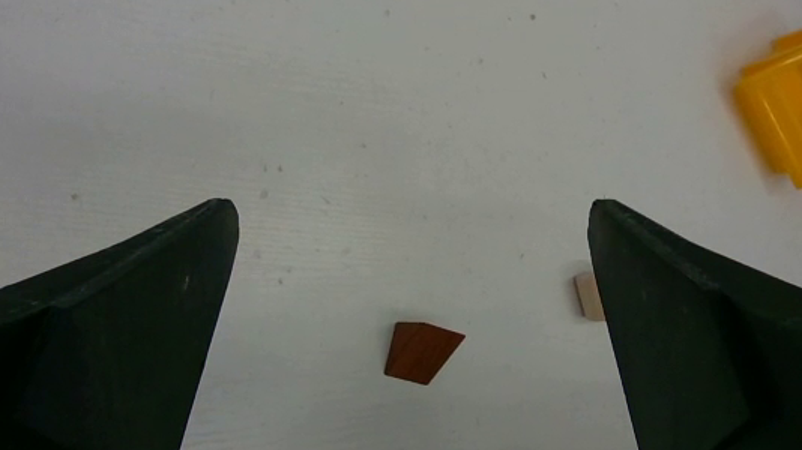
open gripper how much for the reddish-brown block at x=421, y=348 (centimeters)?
roughly 3.3 cm
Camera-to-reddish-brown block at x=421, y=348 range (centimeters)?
roughly 32.2 cm
